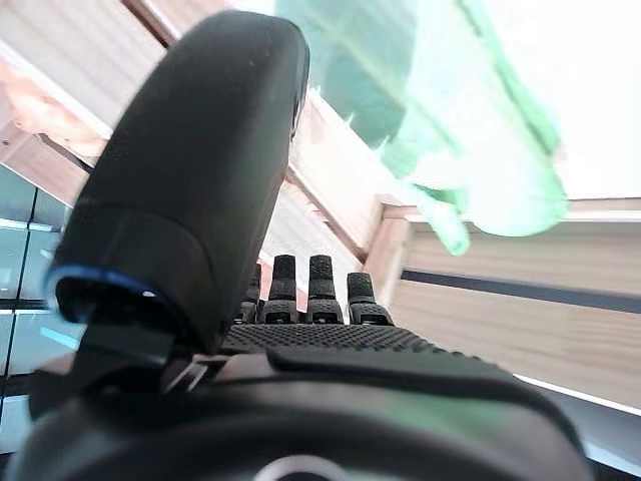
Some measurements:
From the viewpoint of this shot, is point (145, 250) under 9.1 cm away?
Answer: Yep.
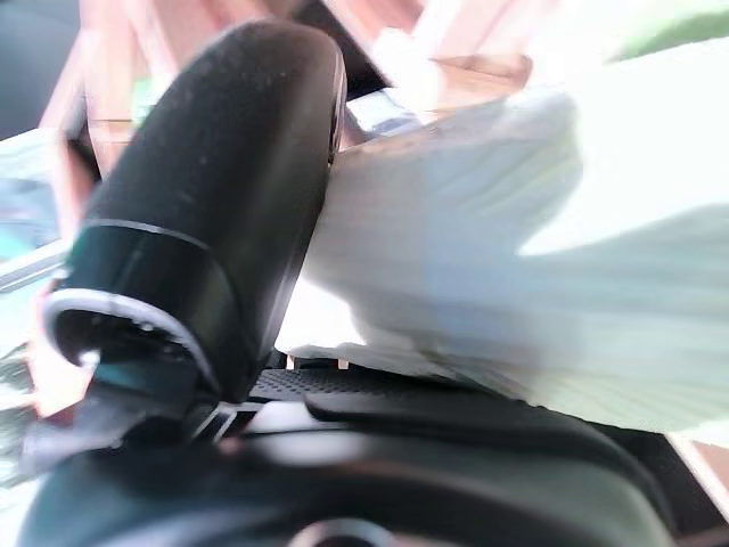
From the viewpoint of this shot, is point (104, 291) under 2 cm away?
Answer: Nope.
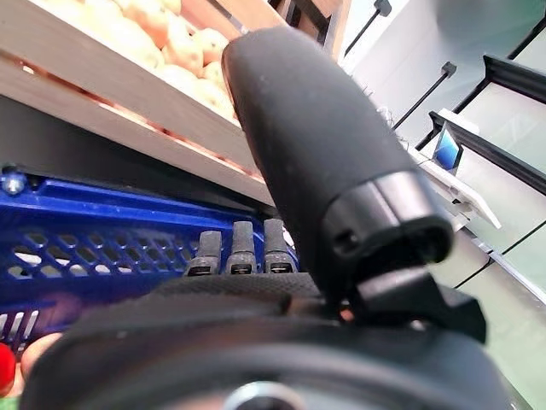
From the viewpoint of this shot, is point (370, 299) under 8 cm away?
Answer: Yep.
